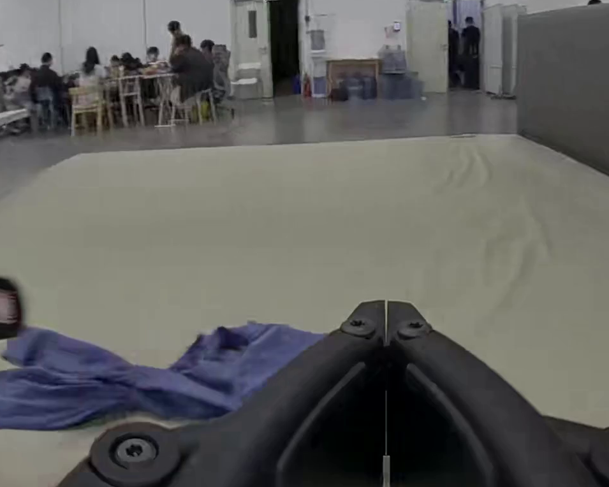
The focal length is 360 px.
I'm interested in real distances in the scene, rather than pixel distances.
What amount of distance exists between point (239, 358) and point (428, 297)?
0.903 feet

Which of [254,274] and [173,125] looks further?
[173,125]

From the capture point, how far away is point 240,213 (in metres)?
0.836

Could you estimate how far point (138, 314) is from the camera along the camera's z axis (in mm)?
532

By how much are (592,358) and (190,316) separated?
533 millimetres

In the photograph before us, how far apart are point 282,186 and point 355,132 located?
124.65 inches

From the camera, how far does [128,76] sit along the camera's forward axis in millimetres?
4719

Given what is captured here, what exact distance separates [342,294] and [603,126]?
2.895 ft

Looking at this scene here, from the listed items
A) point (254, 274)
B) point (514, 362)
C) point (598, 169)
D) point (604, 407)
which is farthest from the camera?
point (598, 169)

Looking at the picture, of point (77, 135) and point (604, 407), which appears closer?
point (604, 407)

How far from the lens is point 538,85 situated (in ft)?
3.360

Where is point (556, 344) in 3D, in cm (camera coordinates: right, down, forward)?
(29.8, 14.7, 37.3)

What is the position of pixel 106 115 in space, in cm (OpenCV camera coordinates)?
(-322.6, -176.0, 504.1)

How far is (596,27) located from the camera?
0.639 meters

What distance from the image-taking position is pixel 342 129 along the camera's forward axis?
3.985 meters

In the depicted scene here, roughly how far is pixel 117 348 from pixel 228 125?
4.518 m

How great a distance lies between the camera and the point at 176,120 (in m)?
4.876

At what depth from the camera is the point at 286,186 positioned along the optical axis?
97.5 centimetres

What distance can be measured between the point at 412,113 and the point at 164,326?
493.7 cm

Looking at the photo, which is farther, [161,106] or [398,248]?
[161,106]

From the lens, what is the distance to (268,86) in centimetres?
669.2

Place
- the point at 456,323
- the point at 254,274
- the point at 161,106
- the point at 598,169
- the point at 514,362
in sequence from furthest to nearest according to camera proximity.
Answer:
the point at 161,106 → the point at 598,169 → the point at 254,274 → the point at 456,323 → the point at 514,362

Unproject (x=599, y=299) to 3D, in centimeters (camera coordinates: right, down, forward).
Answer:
(41.4, 11.1, 41.2)
